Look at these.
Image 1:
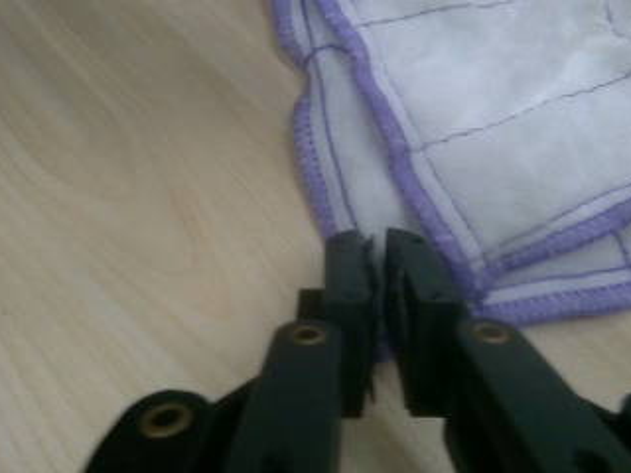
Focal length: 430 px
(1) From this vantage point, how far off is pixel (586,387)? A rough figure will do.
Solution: 10 cm.
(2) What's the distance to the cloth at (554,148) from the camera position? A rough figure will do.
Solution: 11 cm.
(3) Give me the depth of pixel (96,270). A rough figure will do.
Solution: 12 cm.
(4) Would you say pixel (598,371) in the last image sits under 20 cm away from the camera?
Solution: Yes.
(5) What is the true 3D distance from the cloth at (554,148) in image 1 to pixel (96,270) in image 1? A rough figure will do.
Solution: 13 cm.
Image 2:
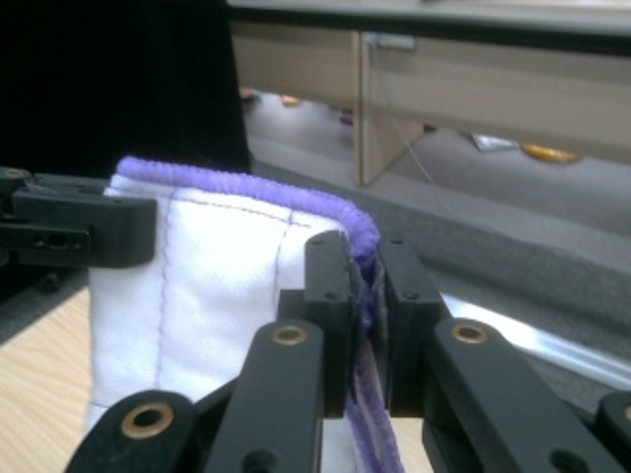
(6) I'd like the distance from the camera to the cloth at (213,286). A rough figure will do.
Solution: 13 cm.
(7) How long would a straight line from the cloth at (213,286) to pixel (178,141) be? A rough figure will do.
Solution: 128 cm.
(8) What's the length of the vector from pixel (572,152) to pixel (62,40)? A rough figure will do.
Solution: 144 cm.
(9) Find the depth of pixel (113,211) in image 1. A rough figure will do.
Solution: 12 cm.
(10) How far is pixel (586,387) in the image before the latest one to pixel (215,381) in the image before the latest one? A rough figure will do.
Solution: 9 cm.
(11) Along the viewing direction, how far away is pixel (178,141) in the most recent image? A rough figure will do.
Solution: 131 cm.
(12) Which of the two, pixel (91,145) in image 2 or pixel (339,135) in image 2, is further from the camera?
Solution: Pixel (339,135) in image 2.
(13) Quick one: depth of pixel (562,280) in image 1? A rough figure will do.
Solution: 11 cm.
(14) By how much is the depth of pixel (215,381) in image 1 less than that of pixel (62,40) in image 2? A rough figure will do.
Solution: 92 cm.
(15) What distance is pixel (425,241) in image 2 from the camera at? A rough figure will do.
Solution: 152 cm.
